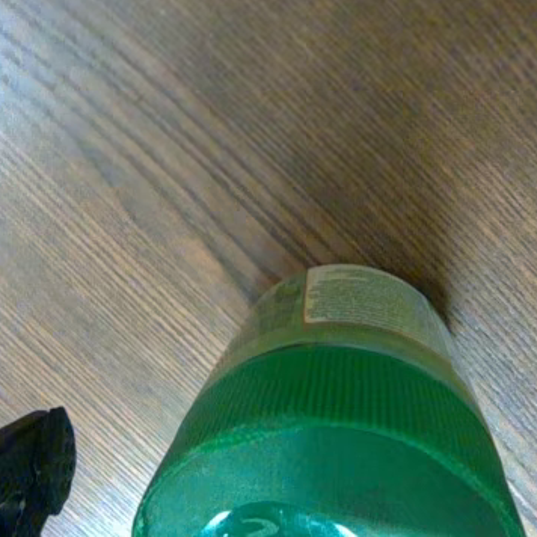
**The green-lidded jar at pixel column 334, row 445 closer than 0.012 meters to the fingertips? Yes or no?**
No.

